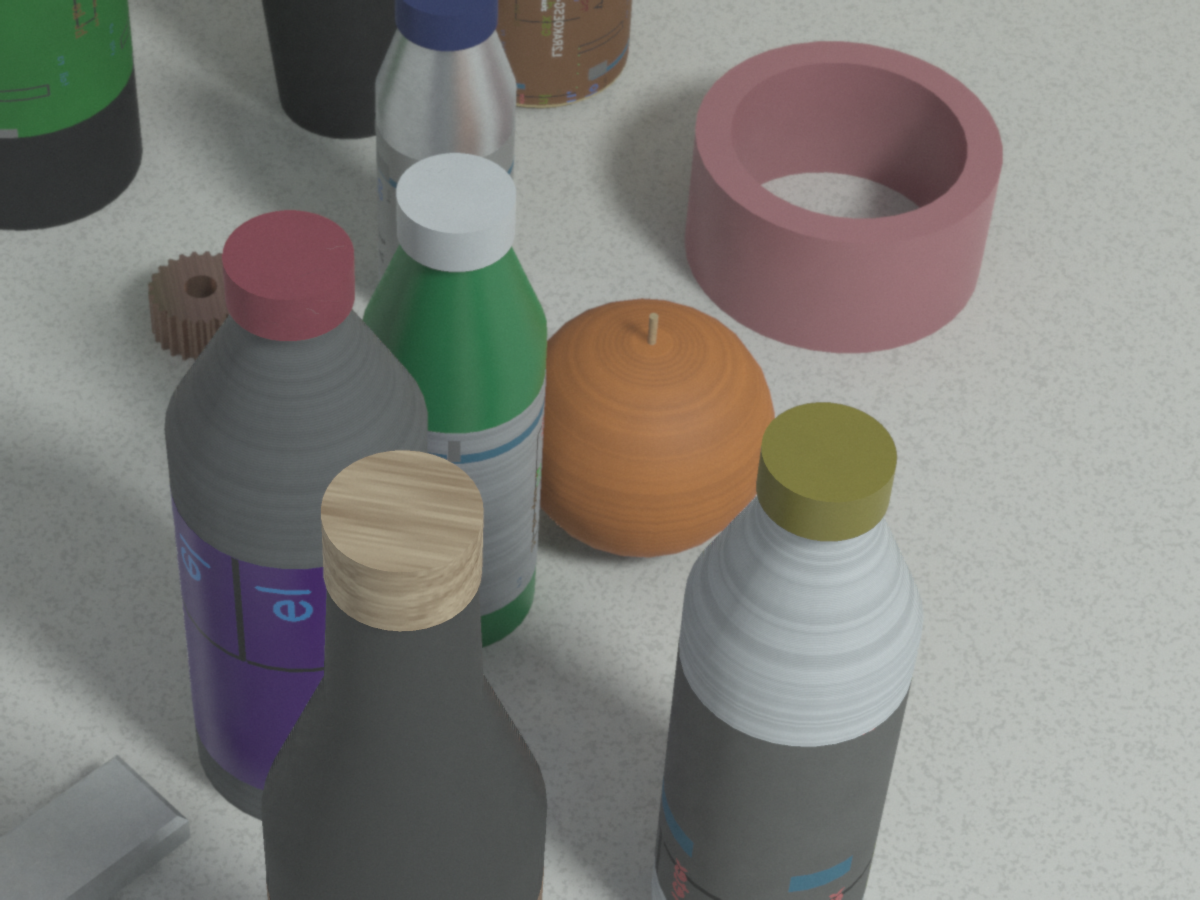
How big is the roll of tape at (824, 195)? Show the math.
Real span ~ 9.6 cm
Edges: (690, 180), (991, 214)
Apparent span = sqrt((991 - 690)**2 + (214 - 180)**2) = 303 px
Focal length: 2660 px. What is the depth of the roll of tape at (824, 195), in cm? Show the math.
Distance from the camera = focal length * real span / apparent span = 2660 * 9.6 / 303 = 84.3 cm
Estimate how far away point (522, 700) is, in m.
0.752
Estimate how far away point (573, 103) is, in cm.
92.5
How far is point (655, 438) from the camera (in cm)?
74.0
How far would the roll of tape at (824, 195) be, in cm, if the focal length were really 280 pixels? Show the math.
Distance from the camera = focal length * real span / apparent span = 280 * 9.6 / 303 = 8.9 cm
